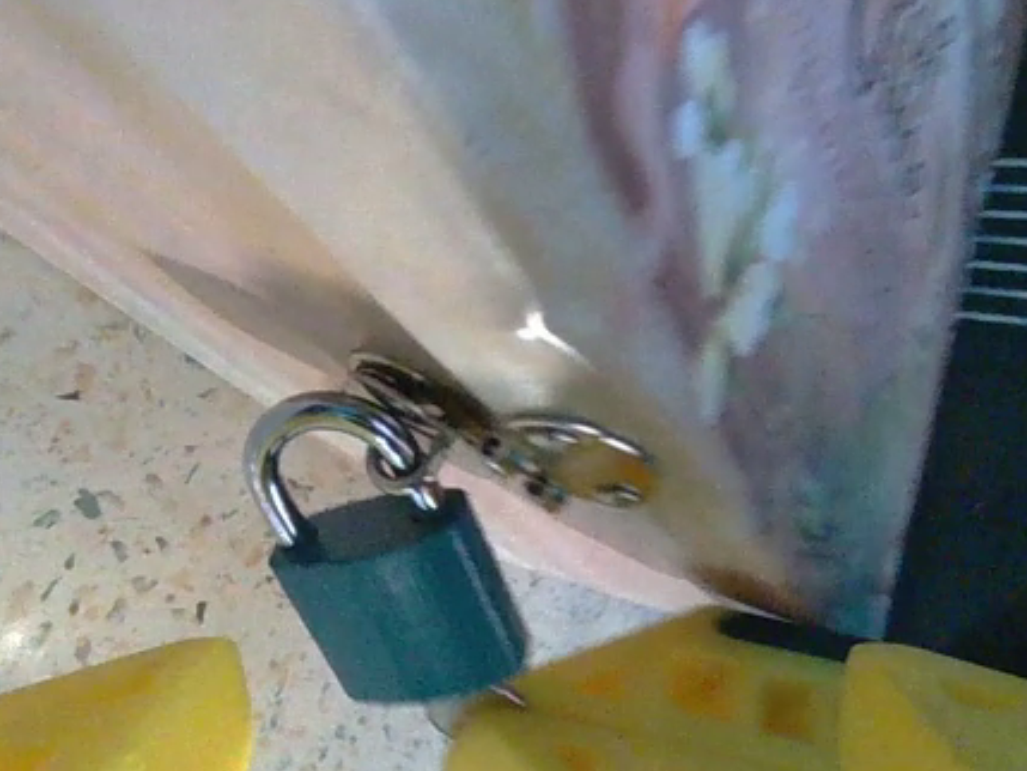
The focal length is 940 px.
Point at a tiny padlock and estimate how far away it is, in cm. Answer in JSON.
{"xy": [393, 583], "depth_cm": 10.4}
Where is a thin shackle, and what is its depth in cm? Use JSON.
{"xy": [329, 410], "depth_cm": 10.0}
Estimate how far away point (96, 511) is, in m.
0.132
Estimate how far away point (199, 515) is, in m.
0.147
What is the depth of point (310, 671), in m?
0.173
